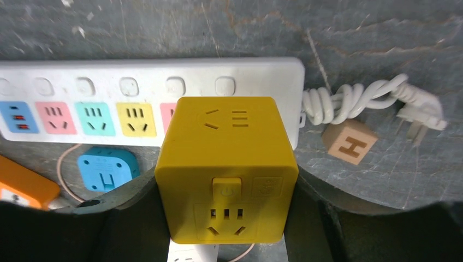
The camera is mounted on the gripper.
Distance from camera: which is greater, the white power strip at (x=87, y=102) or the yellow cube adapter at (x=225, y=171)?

the white power strip

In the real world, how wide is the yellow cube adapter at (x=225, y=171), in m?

~0.058 m

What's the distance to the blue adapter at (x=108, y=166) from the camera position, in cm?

~26.3 cm

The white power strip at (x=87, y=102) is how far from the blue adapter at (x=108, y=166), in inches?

~3.3 in

